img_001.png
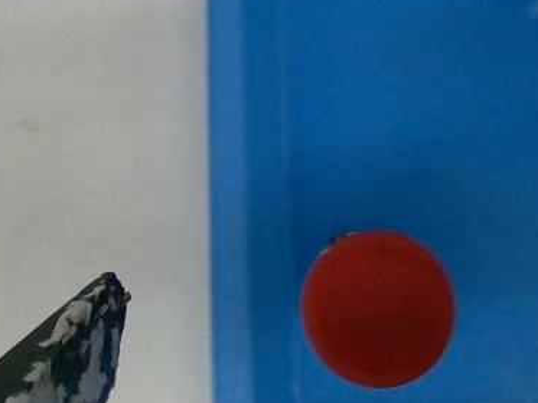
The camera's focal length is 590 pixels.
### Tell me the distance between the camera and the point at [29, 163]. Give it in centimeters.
24.9 centimetres

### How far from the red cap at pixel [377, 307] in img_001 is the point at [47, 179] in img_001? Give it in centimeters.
16.0 centimetres

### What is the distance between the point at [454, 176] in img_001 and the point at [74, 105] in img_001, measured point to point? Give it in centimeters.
15.9 centimetres

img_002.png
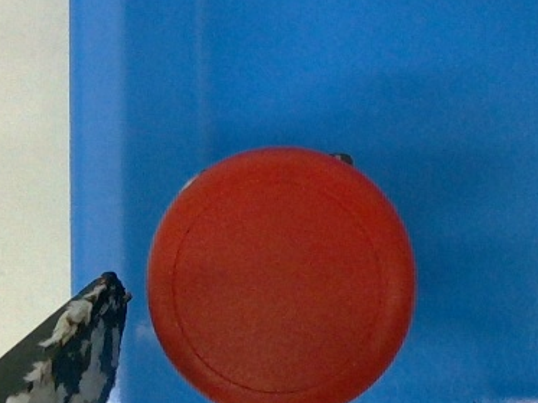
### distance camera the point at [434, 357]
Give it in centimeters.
14.7 centimetres

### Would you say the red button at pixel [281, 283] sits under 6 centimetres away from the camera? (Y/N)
N

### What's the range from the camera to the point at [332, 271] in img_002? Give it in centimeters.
8.2 centimetres

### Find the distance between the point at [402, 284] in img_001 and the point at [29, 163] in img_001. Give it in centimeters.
17.3 centimetres

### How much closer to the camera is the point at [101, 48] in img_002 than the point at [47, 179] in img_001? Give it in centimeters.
10.9 centimetres

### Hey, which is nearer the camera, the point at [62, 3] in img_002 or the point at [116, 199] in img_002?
the point at [116, 199] in img_002

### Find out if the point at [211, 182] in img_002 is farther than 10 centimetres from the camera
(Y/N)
N

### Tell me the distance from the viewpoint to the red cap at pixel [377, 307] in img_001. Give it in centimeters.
14.3 centimetres

